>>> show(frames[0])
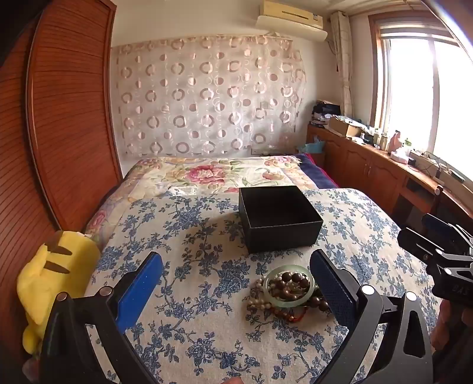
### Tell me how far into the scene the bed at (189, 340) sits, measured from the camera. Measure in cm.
The camera is 16.7 cm from the bed at (189, 340).

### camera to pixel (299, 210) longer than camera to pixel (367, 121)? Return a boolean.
False

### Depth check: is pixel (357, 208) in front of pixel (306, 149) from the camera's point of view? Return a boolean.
True

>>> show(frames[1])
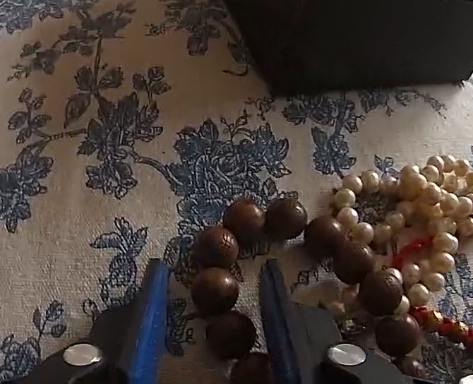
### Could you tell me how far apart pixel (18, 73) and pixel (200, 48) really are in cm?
Estimated: 8.8 cm.

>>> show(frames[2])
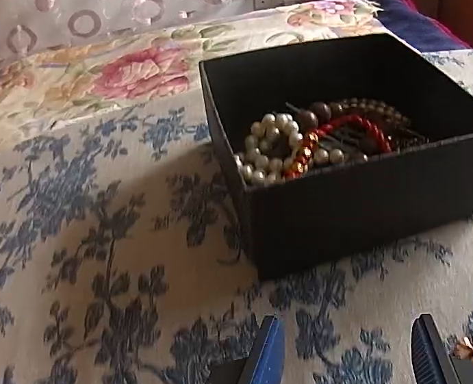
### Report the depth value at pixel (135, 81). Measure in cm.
It's 105.6 cm away.

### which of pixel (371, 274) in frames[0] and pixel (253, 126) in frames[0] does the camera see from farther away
My answer is pixel (253, 126) in frames[0].

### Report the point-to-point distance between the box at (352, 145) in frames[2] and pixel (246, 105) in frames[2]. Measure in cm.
Estimated: 7.9 cm.

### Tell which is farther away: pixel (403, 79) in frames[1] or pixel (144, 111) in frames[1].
Pixel (403, 79) in frames[1] is farther.

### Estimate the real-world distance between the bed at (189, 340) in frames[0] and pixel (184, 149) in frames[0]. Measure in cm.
It's about 213.4 cm.

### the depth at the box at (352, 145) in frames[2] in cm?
21.5 cm.

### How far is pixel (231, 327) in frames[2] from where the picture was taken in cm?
Depth: 17.6 cm.

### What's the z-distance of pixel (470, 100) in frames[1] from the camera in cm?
Around 21.2 cm.

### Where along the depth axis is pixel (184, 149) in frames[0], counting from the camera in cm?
Approximately 206.6 cm.

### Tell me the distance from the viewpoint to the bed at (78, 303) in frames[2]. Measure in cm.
Approximately 19.7 cm.

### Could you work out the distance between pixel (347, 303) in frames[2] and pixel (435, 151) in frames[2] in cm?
They're about 7.6 cm apart.

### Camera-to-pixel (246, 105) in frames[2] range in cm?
It's 26.3 cm away.

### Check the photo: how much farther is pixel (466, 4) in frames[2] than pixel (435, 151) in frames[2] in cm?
Pixel (466, 4) in frames[2] is 132.4 cm farther back.

